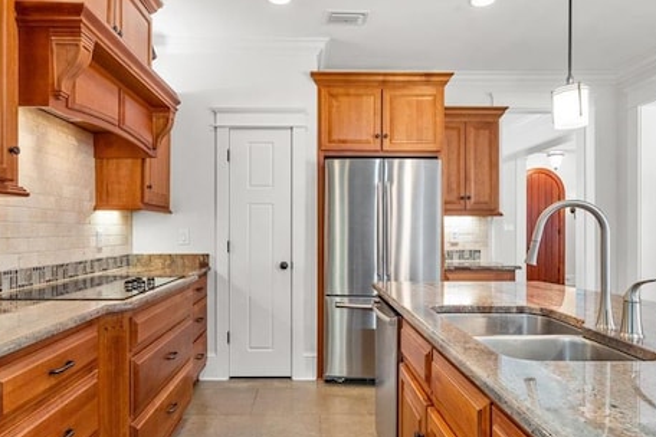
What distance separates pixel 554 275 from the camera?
8.49 meters

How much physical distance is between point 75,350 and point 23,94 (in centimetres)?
101

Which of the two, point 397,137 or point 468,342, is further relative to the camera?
point 397,137

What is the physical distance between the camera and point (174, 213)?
3.66m

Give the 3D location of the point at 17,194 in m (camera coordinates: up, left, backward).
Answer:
(0.09, 1.17, -1.63)

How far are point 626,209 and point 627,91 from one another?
119 centimetres

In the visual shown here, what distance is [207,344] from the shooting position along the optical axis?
11.8 ft

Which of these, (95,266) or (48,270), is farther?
(95,266)

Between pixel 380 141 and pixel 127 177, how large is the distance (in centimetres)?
198

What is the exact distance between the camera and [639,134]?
453 centimetres

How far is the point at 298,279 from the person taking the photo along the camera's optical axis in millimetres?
3689

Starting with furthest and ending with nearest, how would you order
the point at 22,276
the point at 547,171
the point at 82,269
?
the point at 547,171, the point at 82,269, the point at 22,276

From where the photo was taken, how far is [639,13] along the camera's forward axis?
3.44 metres

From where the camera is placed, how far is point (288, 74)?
373 cm

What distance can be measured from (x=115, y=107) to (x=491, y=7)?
2.64 metres

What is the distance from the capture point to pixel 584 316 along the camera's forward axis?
1.58m

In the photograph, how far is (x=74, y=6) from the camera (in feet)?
5.47

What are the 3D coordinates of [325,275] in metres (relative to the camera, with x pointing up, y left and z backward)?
(-0.46, 0.02, -3.57)

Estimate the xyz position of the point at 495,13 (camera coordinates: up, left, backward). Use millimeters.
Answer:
(1505, -1224, -3341)

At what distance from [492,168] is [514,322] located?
3.09 meters

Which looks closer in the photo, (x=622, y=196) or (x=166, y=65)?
(x=166, y=65)

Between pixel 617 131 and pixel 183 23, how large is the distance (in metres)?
4.37

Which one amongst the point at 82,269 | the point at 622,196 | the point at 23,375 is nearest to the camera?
the point at 23,375
